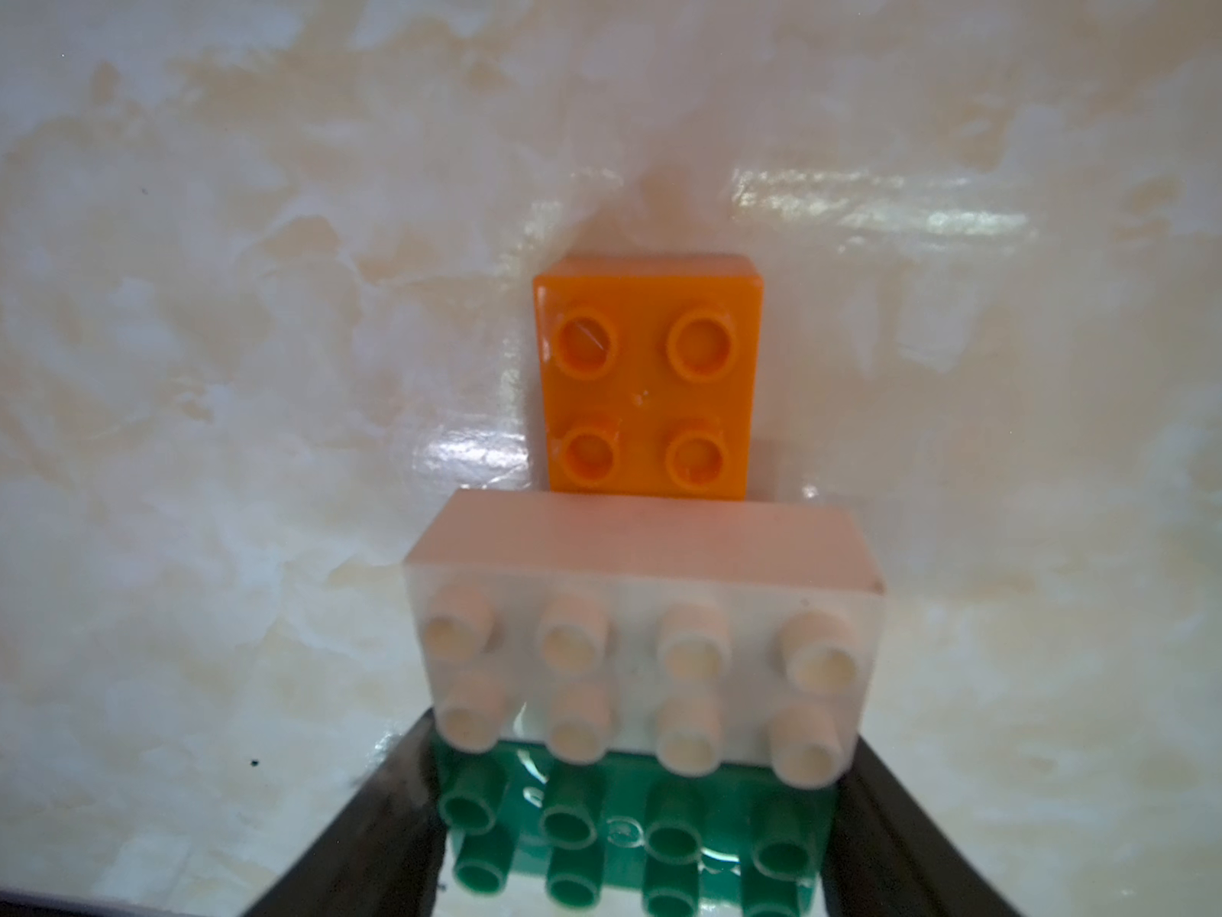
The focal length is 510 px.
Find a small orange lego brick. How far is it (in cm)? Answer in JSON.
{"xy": [646, 326], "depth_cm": 6.9}
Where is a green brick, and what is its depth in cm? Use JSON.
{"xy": [733, 832], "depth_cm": 7.5}
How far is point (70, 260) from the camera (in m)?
0.09
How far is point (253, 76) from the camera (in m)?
0.07
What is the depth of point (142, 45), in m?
0.07
